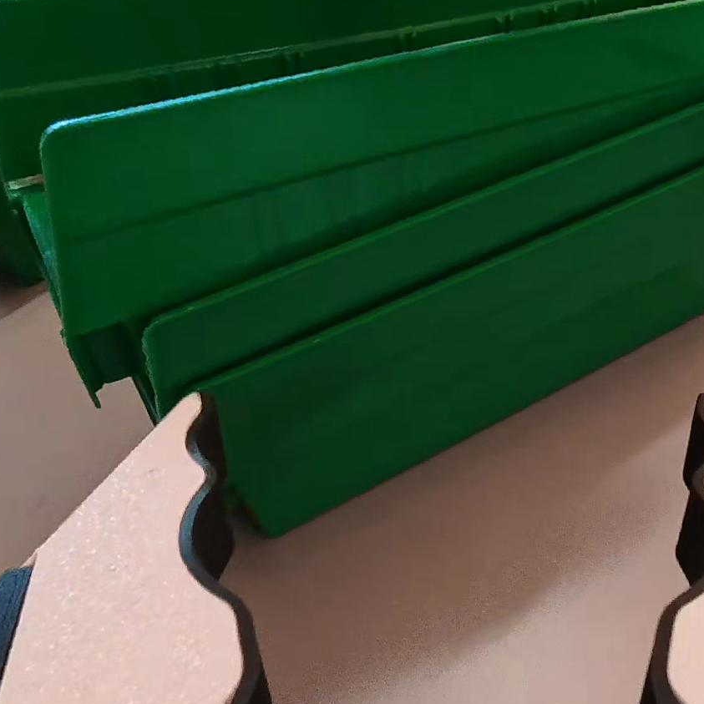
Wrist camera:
Estimate how far from the lens the spot at pixel (497,338) is. Measure in inches. Roughly is fine. Return JSON.
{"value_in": 10}
How far away does the spot at pixel (115,387) sit from the point where this was shot? Measure in inches. Roughly is fine. Return JSON.
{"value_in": 15}
Compute the norm of the vector from the spot at pixel (260,54) to the spot at pixel (327,406). Measure in inches. Roughly is fine. Return JSON.
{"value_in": 5}
